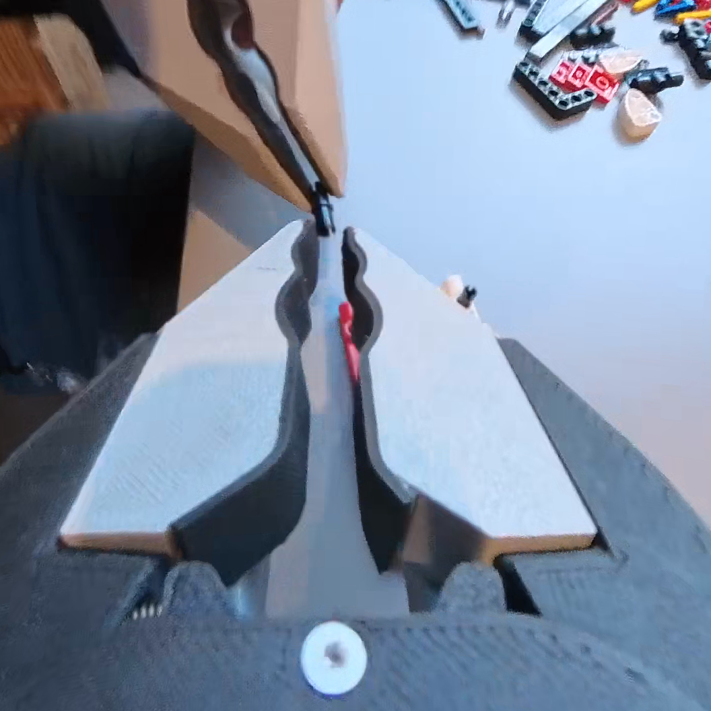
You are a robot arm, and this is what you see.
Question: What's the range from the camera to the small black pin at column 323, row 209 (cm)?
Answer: 14.5 cm

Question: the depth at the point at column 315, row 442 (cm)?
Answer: 19.4 cm

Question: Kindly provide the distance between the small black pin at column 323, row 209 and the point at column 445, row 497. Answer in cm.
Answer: 9.5 cm

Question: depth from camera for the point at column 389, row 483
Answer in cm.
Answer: 7.3 cm

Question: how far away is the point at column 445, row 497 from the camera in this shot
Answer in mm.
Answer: 72 mm

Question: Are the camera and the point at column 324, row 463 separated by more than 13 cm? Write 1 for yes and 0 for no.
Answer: 1

